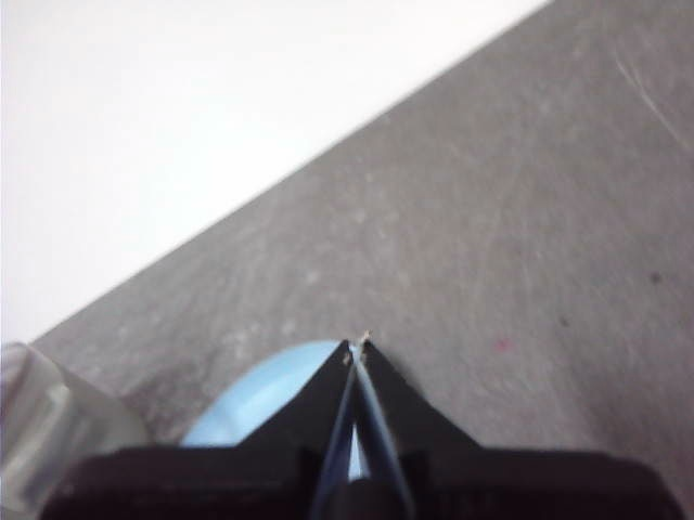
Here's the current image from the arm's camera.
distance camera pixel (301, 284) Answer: I'd say 0.497m.
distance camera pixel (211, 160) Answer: I'd say 0.787m.
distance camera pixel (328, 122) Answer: I'd say 0.759m.
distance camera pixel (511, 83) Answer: I'd say 0.553m.
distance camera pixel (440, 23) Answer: I'd say 0.686m.
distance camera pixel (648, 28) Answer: I'd say 0.466m.
